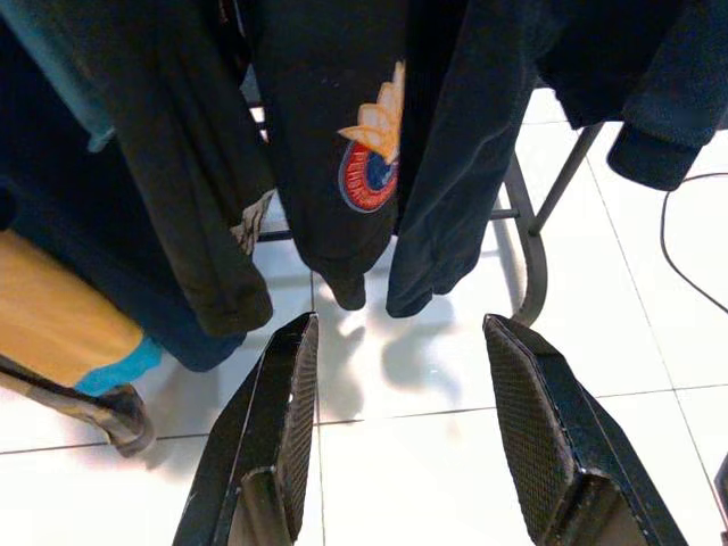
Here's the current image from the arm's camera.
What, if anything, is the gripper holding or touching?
Nothing

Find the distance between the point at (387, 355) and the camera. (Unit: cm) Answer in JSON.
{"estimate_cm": 71.8}

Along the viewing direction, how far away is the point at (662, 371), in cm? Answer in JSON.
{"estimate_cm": 72.6}

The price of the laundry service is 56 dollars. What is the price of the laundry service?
56 dollars

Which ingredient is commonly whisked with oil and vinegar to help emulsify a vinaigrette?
Mustard

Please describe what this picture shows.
Several mostly dark garments hang from above over a white tiled floor, with part of a dark metal frame behind them and two black gripper fingers in the foreground.

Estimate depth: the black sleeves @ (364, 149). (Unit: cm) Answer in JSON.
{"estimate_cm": 21.2}

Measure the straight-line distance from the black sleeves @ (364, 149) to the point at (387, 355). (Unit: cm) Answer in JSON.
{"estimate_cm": 54.2}

